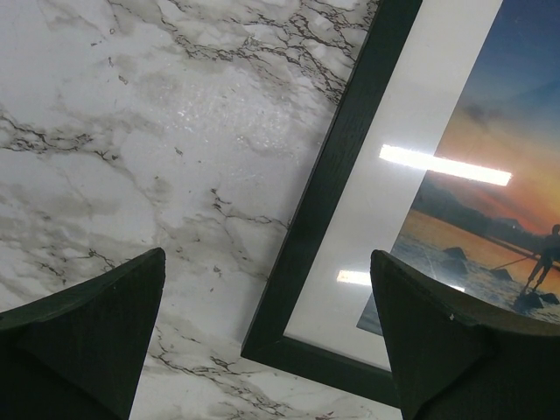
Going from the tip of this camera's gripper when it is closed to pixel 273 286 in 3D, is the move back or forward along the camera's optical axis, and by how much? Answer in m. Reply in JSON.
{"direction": "forward", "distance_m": 0.074}

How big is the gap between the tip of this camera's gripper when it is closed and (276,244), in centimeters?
8.2

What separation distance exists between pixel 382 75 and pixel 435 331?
16.6 centimetres

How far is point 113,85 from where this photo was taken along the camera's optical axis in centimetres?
21.0

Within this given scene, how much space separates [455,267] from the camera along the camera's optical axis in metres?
0.235

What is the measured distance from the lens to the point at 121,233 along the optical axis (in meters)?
0.226

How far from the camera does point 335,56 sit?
21.1cm

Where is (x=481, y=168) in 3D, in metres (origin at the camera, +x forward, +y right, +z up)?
(0.223, 0.130, 0.030)

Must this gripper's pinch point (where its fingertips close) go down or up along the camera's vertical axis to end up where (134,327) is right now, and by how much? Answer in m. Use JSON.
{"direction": "down", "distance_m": 0.020}

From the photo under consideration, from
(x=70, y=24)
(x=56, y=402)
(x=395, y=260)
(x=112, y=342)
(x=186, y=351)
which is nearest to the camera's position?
(x=56, y=402)

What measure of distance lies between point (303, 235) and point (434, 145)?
103 mm

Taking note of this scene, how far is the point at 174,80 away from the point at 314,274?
0.505 feet

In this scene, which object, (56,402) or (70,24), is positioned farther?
(70,24)

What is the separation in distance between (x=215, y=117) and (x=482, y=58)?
0.559ft

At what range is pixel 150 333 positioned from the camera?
13.4cm

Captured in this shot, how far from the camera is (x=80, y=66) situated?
8.19 inches

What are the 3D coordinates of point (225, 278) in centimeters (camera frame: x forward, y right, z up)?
(23.4, -3.9, -4.4)

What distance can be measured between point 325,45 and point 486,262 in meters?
0.180

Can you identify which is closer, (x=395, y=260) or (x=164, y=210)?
(x=395, y=260)

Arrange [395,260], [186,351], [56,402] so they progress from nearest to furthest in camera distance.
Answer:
[56,402], [395,260], [186,351]

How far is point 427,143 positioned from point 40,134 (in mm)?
247

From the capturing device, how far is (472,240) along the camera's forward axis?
232 mm

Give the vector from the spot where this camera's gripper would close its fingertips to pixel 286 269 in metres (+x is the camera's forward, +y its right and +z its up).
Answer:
(0.073, 0.009, -0.017)

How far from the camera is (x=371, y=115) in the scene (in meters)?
0.210

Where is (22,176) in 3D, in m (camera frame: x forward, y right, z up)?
(0.218, -0.168, 0.024)

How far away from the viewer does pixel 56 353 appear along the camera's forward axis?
0.078 meters

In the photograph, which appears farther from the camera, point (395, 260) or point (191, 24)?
point (191, 24)
